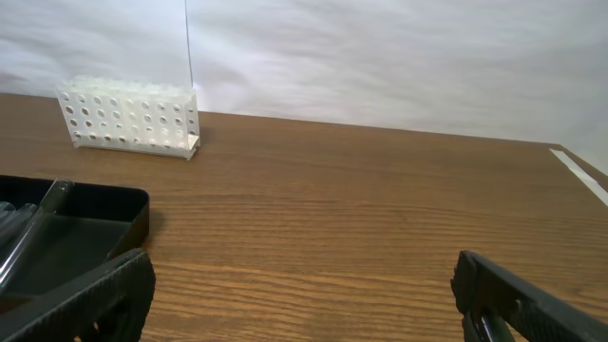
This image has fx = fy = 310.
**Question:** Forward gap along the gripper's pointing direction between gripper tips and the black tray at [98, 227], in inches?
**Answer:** 7.4

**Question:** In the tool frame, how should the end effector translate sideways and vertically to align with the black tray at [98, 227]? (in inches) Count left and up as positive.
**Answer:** [+8.8, -5.3]

